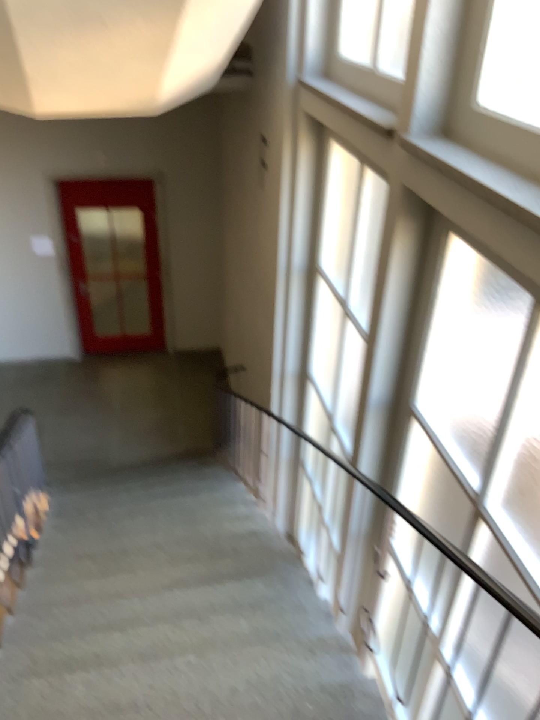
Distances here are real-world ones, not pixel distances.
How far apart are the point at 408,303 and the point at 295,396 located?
2424 millimetres

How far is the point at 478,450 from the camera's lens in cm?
239

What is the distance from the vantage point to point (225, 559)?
11.9 feet

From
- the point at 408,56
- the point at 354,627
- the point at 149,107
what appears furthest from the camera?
the point at 149,107

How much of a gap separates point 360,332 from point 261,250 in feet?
5.34

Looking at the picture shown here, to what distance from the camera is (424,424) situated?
269 centimetres

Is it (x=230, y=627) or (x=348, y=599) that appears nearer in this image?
(x=230, y=627)

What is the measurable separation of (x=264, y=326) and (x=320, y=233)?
1.14m

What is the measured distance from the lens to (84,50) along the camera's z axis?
3043 mm

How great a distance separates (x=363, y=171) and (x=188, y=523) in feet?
8.69

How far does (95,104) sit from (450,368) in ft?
9.08

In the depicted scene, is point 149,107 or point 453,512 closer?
point 453,512

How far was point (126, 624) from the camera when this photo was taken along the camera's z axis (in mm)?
2969

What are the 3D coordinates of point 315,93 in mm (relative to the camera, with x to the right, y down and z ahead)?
(265, -1488, 3469)

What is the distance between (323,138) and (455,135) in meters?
1.68

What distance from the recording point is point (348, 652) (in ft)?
8.50

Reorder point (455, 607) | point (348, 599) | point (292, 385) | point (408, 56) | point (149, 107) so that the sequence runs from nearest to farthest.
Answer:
point (408, 56) < point (455, 607) < point (348, 599) < point (149, 107) < point (292, 385)

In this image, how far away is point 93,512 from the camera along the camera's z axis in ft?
15.2

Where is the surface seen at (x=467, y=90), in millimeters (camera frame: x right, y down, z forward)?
(705, -934, 2154)

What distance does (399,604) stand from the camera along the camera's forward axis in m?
2.72

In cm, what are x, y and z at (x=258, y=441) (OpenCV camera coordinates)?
(-8, 69, 464)

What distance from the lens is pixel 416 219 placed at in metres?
2.42

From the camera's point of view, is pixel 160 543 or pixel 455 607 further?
pixel 160 543
